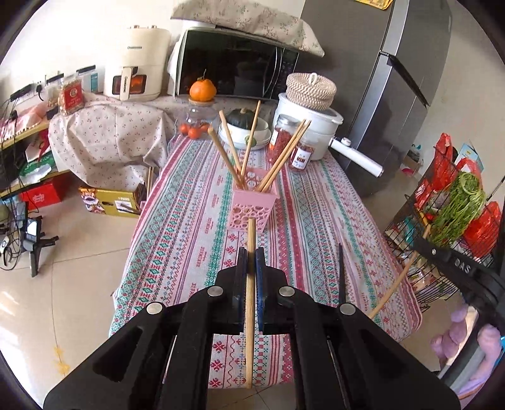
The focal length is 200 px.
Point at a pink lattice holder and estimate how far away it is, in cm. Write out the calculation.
Location: (248, 204)
Edges: (232, 197), (274, 202)
Size in pixels = √((274 − 232)² + (202 − 197)²) = 42 px
Real size ≈ 7.0 cm
Depth = focal length × real size / size in pixels = 200 × 7.0 / 42 = 33.3 cm
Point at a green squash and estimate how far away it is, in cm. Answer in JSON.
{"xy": [240, 117], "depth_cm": 55.8}
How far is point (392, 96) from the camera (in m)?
0.554
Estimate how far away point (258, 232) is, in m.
0.378
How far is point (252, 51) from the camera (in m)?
0.538
